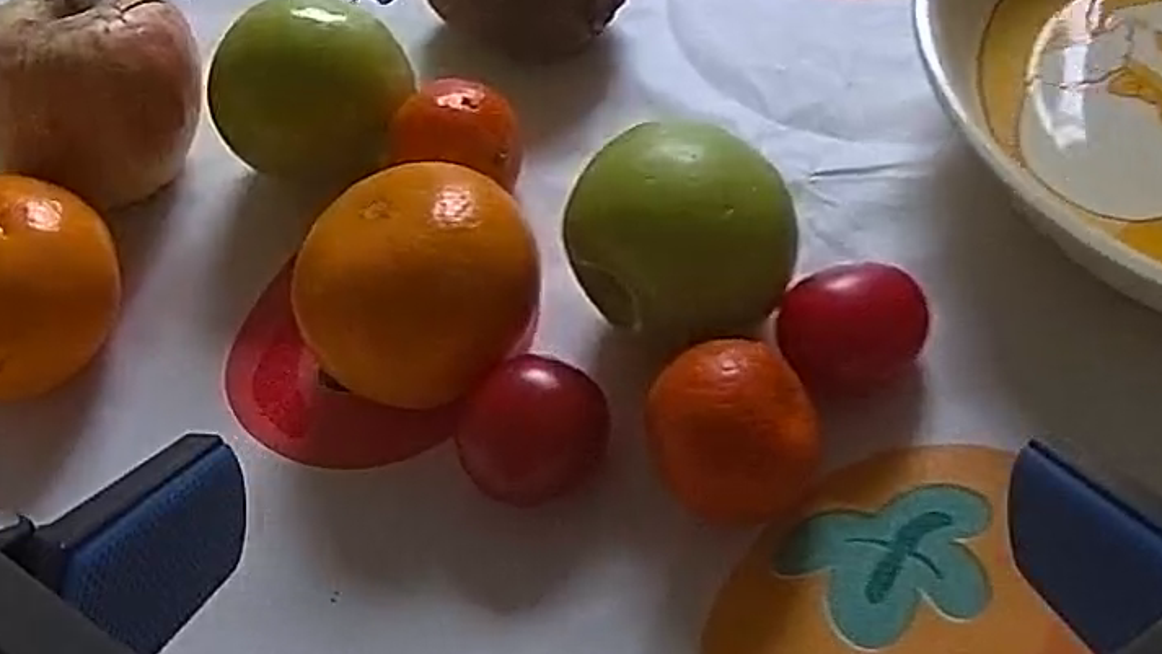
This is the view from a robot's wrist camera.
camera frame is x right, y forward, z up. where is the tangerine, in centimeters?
[2.3, 23.7, -5.3]

